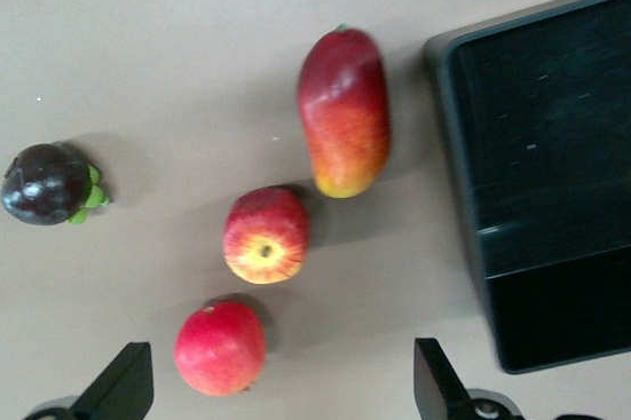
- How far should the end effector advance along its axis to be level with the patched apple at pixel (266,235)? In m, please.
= 0.157
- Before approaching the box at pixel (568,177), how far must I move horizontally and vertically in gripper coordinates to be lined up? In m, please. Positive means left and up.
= (-0.219, 0.048)
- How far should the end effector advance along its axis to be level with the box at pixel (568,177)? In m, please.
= 0.202
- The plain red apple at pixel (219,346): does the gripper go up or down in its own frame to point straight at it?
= down
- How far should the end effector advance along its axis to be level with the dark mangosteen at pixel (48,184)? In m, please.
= 0.162
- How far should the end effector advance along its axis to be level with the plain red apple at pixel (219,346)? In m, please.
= 0.191
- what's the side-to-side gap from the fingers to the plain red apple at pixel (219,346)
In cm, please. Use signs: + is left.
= 6.8
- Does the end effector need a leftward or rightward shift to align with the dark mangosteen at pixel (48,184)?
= left
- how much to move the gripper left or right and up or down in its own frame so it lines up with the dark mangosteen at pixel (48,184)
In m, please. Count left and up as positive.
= (0.184, 0.046)
